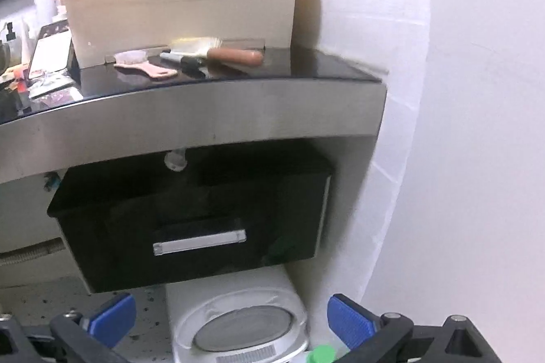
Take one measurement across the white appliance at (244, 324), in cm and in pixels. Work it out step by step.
Actual size: about 31.6 cm
Endpoints: (171, 337), (306, 314)
Size in the image = sqrt((306 - 171)^2 + (337 - 314)^2) = 137 px
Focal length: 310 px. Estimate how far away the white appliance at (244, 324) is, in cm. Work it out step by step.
Distance from the camera = focal length * actual size / size in the image = 310 * 31.6 / 137 = 71.5 cm
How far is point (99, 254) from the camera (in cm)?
49.0
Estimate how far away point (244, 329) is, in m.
0.676
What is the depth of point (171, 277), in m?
0.558
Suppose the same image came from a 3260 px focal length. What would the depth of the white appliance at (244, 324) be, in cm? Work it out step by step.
Distance from the camera = focal length * actual size / size in the image = 3260 * 31.6 / 137 = 751.9 cm
